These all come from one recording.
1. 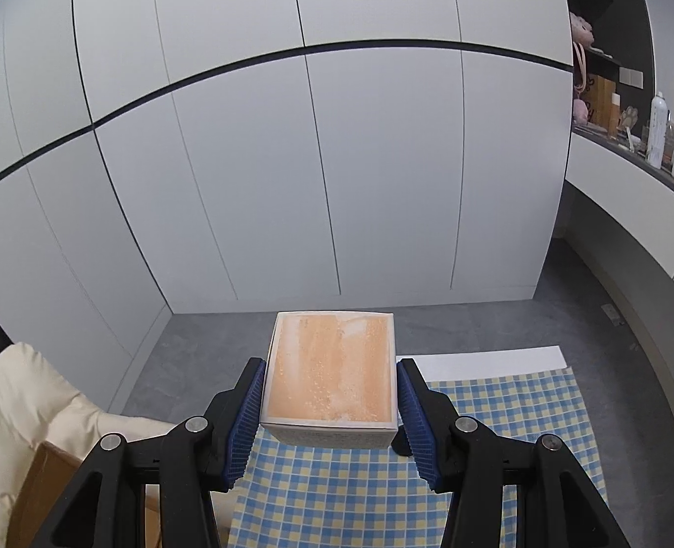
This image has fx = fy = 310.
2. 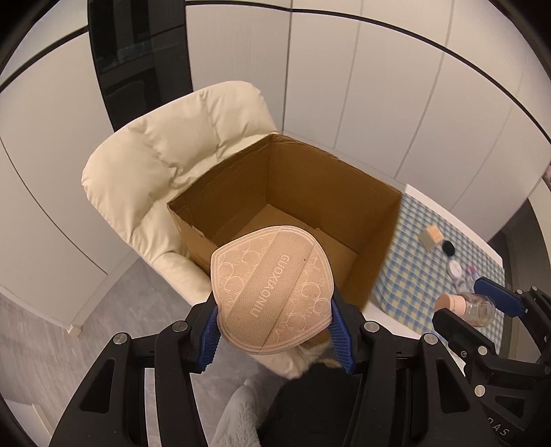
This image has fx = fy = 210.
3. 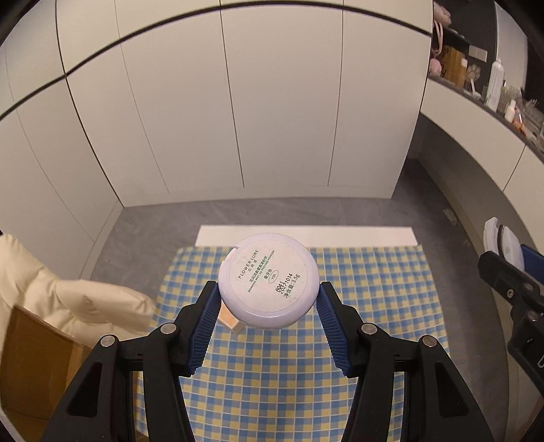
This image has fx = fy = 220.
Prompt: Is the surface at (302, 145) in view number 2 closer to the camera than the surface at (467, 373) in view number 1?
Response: Yes.

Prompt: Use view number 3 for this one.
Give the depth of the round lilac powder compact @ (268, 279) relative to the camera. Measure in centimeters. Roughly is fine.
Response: Around 10 centimeters.

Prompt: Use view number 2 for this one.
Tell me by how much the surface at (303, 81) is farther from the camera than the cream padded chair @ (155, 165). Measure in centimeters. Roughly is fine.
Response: Around 77 centimeters.

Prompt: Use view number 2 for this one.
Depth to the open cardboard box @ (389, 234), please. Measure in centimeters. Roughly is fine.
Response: Around 31 centimeters.

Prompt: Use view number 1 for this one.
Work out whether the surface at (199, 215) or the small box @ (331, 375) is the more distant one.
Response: The surface at (199, 215).

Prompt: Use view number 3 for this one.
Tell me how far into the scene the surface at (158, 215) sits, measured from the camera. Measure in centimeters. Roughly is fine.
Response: Around 125 centimeters.

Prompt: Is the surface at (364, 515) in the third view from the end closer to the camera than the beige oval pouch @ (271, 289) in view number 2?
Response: No.

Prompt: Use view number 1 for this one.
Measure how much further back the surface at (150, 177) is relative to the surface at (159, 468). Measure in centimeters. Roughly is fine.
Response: Around 98 centimeters.

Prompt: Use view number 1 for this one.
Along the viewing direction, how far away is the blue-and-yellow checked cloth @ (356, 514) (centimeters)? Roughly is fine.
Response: Around 34 centimeters.

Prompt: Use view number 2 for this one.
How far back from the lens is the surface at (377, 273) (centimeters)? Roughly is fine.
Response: Around 25 centimeters.

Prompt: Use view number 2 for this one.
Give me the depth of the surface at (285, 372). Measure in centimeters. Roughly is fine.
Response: Around 28 centimeters.

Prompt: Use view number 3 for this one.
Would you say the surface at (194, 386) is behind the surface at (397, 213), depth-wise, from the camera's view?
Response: No.

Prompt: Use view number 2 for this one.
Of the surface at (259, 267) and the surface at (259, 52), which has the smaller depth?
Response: The surface at (259, 267).

